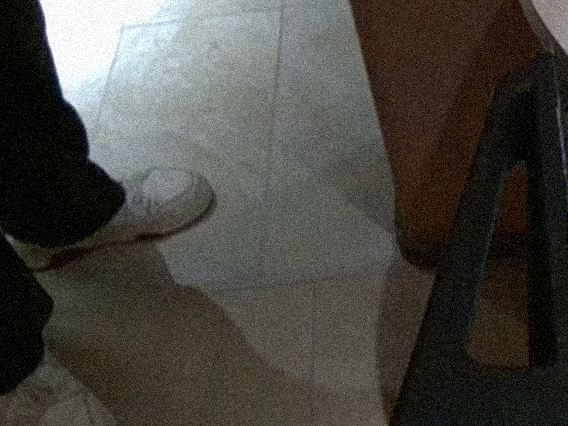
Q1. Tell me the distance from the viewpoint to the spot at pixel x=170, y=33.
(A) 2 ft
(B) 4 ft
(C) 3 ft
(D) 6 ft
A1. D

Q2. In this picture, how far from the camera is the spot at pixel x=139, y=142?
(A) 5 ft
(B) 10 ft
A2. A

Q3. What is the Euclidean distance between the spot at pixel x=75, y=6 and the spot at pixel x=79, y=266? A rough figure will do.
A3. 2 ft

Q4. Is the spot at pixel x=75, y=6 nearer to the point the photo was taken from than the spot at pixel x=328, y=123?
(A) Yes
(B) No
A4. B

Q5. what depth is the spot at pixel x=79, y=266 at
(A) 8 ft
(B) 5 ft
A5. B

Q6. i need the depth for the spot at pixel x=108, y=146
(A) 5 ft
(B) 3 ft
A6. A

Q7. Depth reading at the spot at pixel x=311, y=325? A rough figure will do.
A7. 4 ft

